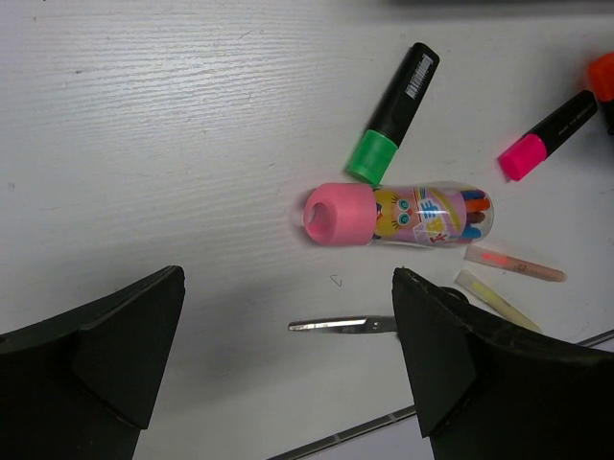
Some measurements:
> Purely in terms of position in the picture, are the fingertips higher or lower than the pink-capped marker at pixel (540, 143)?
lower
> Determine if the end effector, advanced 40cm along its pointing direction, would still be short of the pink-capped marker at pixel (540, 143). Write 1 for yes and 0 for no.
0
